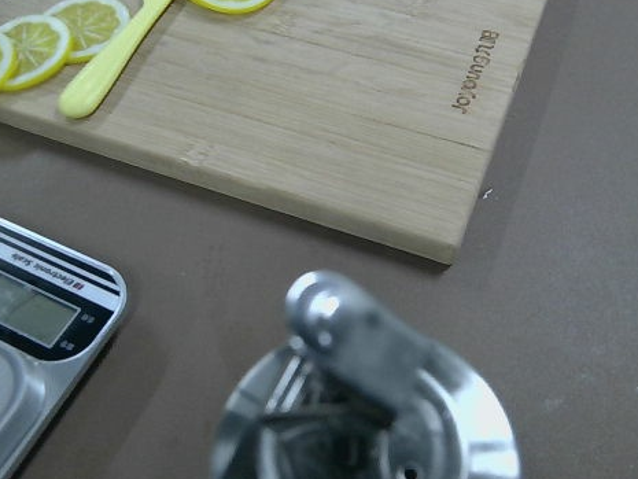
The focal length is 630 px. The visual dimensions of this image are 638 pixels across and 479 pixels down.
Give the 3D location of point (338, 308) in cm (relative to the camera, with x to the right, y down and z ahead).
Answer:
(0.3, 1.1, 9.7)

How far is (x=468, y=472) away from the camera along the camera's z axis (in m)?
0.097

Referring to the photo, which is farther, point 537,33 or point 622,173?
point 537,33

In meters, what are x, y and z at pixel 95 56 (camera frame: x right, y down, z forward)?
(-0.128, -0.104, 0.371)

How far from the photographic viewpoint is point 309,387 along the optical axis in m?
0.099

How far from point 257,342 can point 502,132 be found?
18.2cm

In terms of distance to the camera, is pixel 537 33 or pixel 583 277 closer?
pixel 583 277

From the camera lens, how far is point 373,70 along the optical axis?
1.196 feet

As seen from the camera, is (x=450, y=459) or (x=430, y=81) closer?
(x=450, y=459)

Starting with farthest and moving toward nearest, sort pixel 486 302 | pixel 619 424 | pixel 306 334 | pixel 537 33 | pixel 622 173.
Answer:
pixel 537 33 → pixel 622 173 → pixel 486 302 → pixel 619 424 → pixel 306 334

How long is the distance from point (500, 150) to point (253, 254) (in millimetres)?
148

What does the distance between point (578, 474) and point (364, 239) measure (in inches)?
5.65

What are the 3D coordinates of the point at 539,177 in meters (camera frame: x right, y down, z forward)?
(0.118, -0.033, 0.338)

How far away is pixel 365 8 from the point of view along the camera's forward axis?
0.394 meters

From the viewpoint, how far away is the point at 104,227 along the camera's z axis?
332 mm

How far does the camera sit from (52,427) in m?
0.274

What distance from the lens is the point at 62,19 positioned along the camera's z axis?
0.394m

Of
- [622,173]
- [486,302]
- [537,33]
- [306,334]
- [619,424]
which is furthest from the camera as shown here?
[537,33]

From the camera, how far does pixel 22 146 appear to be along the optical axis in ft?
1.201

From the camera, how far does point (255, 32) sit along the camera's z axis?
0.386m

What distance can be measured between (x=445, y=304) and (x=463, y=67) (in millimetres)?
144

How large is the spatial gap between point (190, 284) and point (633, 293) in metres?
0.213

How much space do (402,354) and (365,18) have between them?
12.85 inches
